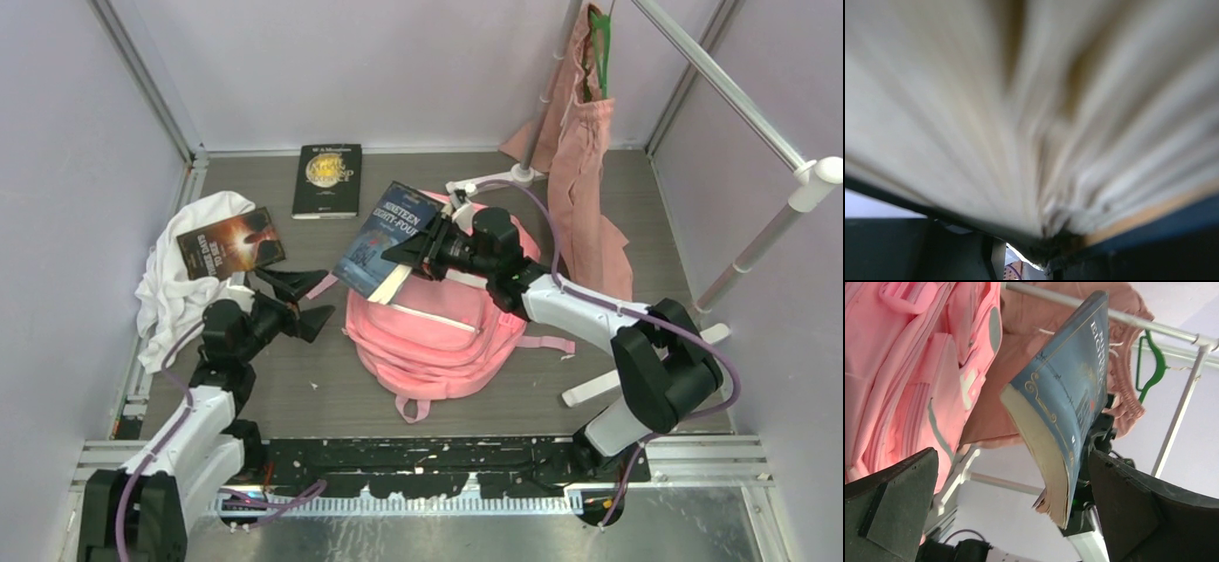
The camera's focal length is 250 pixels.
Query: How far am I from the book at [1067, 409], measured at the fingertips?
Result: about 0.058 m
